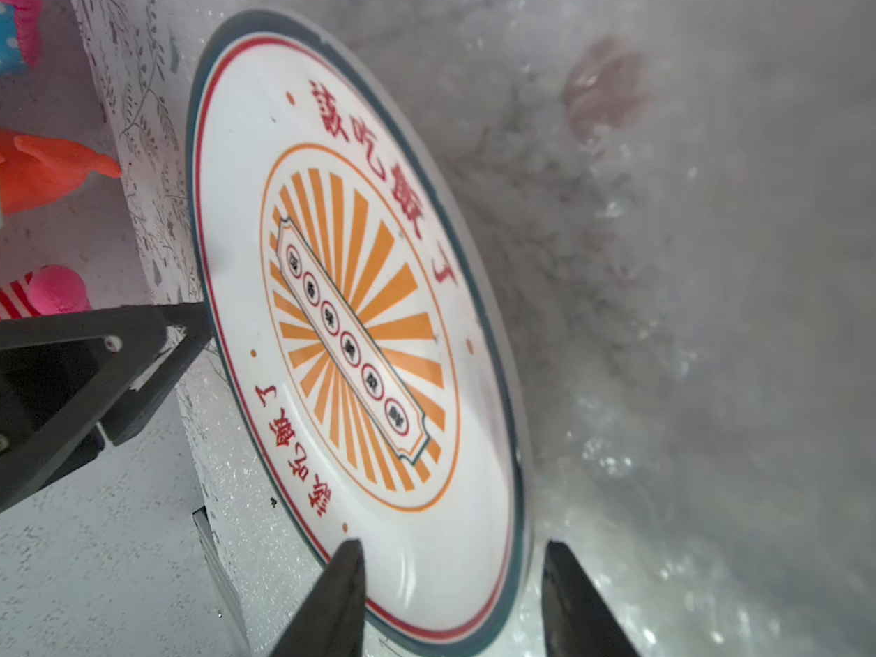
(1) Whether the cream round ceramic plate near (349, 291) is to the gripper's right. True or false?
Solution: false
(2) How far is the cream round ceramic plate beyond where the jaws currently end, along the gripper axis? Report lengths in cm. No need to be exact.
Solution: 7 centimetres
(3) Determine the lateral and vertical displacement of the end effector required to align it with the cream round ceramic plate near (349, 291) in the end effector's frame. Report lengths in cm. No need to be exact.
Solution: left 3 centimetres / up 3 centimetres
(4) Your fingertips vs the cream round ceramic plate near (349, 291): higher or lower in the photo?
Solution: lower
